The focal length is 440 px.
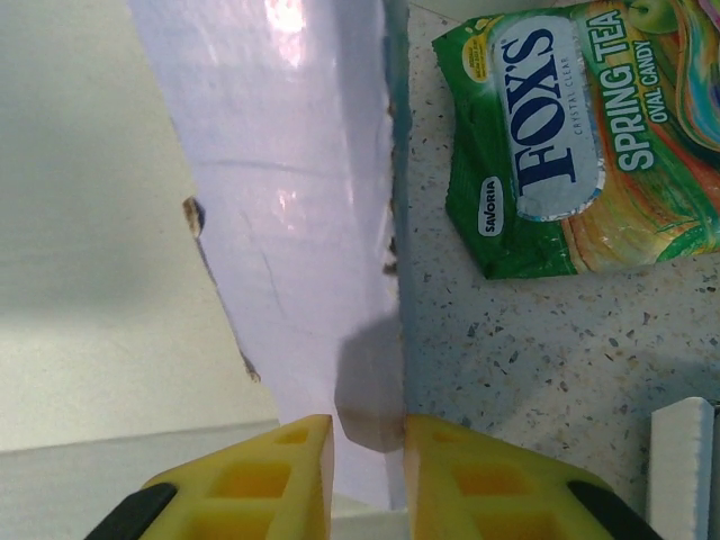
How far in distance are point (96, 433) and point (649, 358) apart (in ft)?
0.61

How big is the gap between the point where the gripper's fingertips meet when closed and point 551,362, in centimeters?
8.3

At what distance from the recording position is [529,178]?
0.526 ft

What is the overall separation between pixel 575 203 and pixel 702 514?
0.317ft

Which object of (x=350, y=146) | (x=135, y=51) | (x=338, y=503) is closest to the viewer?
(x=350, y=146)

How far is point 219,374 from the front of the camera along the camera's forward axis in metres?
0.15

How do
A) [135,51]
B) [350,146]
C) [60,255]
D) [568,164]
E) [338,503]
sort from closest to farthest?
[350,146]
[338,503]
[568,164]
[60,255]
[135,51]

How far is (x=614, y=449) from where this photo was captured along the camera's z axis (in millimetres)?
135

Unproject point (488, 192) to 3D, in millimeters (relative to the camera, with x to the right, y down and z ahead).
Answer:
(49, -31, 170)

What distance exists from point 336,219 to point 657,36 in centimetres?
16.4

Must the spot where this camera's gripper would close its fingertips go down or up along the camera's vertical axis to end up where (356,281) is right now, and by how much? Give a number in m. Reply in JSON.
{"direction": "up", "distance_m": 0.033}

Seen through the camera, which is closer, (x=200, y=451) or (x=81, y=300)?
(x=200, y=451)

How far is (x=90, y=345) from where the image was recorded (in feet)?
0.52

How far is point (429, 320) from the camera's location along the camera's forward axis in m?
0.16

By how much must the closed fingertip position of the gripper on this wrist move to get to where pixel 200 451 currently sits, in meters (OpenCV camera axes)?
(-0.053, 0.023, 0.048)

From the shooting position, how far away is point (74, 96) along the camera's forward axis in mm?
216

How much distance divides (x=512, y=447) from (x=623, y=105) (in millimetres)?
139

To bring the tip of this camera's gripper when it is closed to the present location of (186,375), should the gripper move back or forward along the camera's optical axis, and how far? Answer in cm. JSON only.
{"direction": "forward", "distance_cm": 5.9}

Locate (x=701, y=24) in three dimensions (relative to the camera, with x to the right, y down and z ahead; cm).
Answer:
(12.1, -8.9, 15.6)

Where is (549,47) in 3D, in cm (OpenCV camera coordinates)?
(7.5, -9.1, 17.5)

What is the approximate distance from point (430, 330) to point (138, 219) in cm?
12.7

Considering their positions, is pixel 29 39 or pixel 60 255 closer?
pixel 60 255

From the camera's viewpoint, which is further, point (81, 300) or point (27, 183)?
point (27, 183)

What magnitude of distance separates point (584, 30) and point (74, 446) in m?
0.24

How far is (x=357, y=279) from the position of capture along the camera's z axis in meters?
0.07

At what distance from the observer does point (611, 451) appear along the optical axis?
0.443 ft

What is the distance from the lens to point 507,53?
185mm
